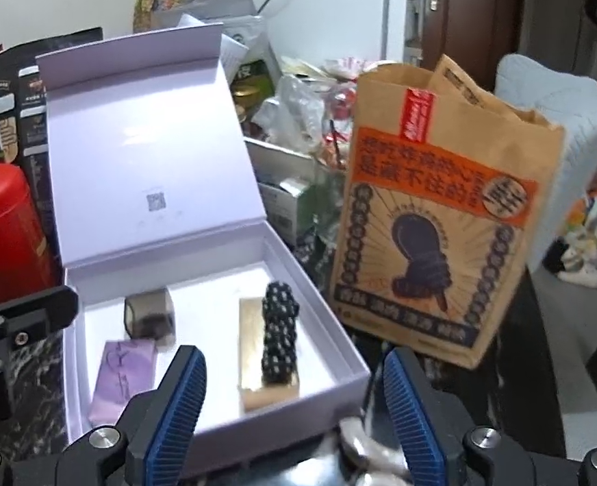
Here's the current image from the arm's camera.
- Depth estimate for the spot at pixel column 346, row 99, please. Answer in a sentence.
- In this image, the depth of the spot at pixel column 346, row 99 is roughly 715 mm.
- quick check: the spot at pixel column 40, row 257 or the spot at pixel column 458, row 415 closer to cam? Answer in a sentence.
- Of the two, the spot at pixel column 40, row 257 and the spot at pixel column 458, row 415, the one nearest the camera is the spot at pixel column 458, row 415.
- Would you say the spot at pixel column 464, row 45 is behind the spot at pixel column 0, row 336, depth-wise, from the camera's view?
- Yes
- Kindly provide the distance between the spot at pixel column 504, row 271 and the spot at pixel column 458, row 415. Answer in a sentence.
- Going straight from the spot at pixel column 504, row 271 to the spot at pixel column 458, row 415 covers 241 mm.
